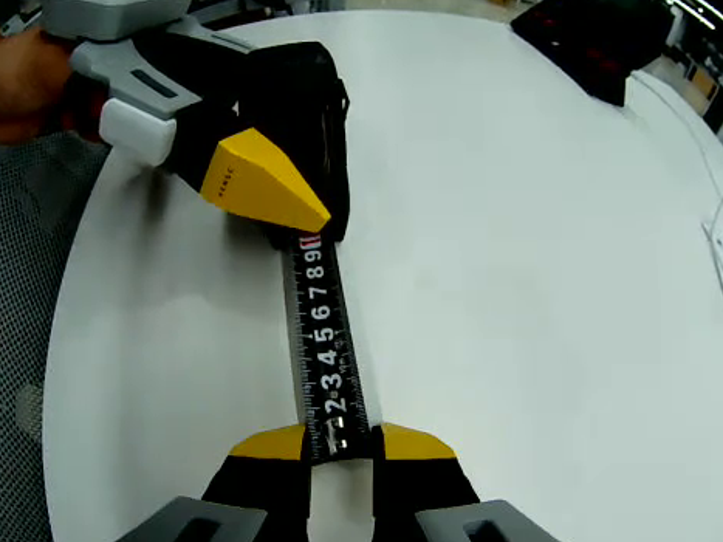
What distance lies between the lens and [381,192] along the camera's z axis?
0.186 meters

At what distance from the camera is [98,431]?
0.112 metres

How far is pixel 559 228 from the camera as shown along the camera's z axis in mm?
182

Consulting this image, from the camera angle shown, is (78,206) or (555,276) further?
(78,206)

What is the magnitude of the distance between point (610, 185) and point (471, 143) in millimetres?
131

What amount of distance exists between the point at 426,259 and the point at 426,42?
0.286m

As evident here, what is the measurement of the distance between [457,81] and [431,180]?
0.139m

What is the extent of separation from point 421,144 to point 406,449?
0.607 feet

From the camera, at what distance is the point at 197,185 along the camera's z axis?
117 millimetres

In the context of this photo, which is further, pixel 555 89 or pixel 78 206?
pixel 555 89

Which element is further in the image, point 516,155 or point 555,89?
point 555,89

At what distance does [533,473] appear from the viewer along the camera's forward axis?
0.117 metres

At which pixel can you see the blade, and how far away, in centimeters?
(321, 350), 11.8 centimeters

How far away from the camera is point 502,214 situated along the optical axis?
18.3 cm

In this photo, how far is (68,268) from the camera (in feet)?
0.511

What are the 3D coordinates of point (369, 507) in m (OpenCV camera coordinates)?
(0.005, 0.098, 0.111)

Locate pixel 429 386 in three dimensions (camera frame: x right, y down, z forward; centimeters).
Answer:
(3.0, 5.1, 13.7)

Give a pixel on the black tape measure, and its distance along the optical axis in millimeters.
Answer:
(301, 118), 129 millimeters

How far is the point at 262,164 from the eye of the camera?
115 mm
